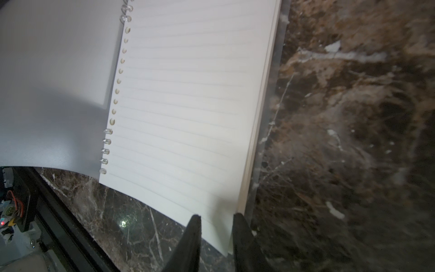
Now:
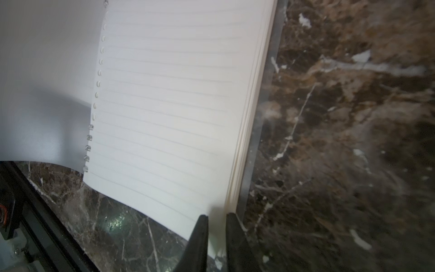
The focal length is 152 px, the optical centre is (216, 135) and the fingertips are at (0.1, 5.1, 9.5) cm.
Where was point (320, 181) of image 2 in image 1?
[299, 160]
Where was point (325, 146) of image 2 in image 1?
[303, 129]
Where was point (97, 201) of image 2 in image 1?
[104, 192]
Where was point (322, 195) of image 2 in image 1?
[302, 172]
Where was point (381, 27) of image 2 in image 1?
[348, 19]
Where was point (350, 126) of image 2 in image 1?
[324, 110]
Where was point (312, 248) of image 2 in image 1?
[294, 221]
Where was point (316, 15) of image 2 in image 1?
[293, 12]
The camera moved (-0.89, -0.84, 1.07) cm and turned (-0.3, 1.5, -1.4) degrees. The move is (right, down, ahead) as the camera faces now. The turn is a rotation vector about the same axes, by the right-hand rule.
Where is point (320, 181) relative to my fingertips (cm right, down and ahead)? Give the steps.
In image 1: (299, 160)
Lens distortion: small
With the camera's turn undone = (299, 160) rotated by (0.3, -1.5, 1.4) degrees = (293, 161)
Shift in x = 293 - 320 = -27 px
Pixels from centre = 293 - 216 = 77 px
Depth = (focal length * move right - pixels from centre * move ahead) / shift = (152 * (-0.89) - 77 * 1.07) / (-27) = (-135.28 - 82.39) / (-27) = -217.67 / (-27) = 8.1 cm
Right of the camera = (x - centre x) * depth / focal length = (320 - 216) * 8.1 / 152 = 5.5 cm
Down from the camera = (y - centre y) * depth / focal length = (181 - 135) * 8.1 / 152 = 2.5 cm
Offset = (right, down, depth) - fingertips = (5.5, 2.5, 8.1) - (0.1, 5.1, 9.5) = (5.4, -2.6, -1.4) cm
Between the fingers? no
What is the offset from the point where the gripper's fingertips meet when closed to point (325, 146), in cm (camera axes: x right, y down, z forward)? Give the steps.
In image 1: (303, 129)
Lens distortion: small
With the camera's turn undone = (303, 129) rotated by (0.3, -1.5, 1.4) degrees = (298, 130)
Shift in x = 298 - 325 = -27 px
Pixels from centre = 298 - 216 = 82 px
Depth = (focal length * move right - pixels from centre * move ahead) / shift = (152 * (-0.89) - 82 * 1.07) / (-27) = (-135.28 - 87.74) / (-27) = -223.02 / (-27) = 8.3 cm
Right of the camera = (x - centre x) * depth / focal length = (325 - 216) * 8.3 / 152 = 6.0 cm
Down from the camera = (y - centre y) * depth / focal length = (146 - 135) * 8.3 / 152 = 0.6 cm
Offset = (right, down, depth) - fingertips = (6.0, 0.6, 8.3) - (0.1, 5.1, 9.5) = (5.9, -4.5, -1.2) cm
Between the fingers? no
